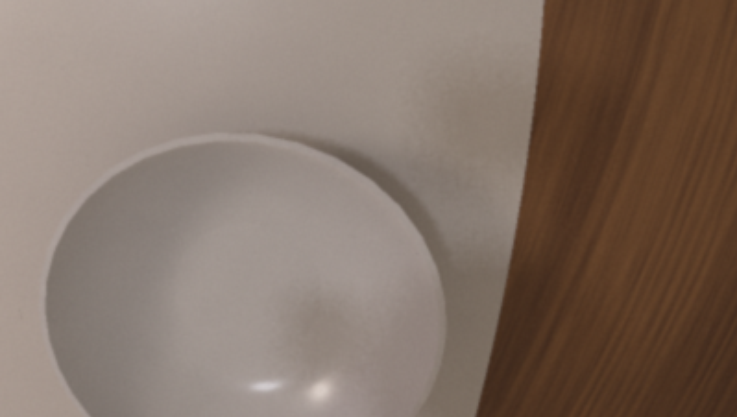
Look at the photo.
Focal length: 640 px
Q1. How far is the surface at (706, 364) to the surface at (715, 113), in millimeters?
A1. Best guess: 147 millimeters.

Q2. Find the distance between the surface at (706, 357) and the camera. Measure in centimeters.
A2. The surface at (706, 357) sits about 33.8 centimeters away.

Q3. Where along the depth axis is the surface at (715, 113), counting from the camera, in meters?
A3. 0.292 meters from the camera.

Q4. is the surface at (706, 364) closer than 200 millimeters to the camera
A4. no

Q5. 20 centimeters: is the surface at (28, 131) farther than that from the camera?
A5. yes

